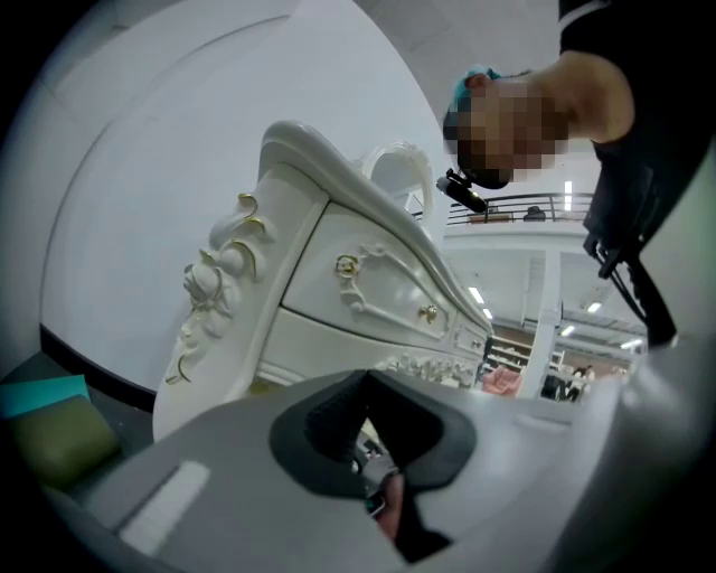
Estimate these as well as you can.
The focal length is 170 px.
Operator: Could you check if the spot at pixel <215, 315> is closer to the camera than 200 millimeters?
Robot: yes
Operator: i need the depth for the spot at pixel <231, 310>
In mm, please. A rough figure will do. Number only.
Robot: 113
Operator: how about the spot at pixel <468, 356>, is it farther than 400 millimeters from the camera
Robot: yes
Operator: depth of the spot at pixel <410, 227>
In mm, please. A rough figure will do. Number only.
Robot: 189
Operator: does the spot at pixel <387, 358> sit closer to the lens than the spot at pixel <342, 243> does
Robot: no
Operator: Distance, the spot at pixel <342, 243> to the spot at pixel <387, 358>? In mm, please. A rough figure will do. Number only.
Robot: 155
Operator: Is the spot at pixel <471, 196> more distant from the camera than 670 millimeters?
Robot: no
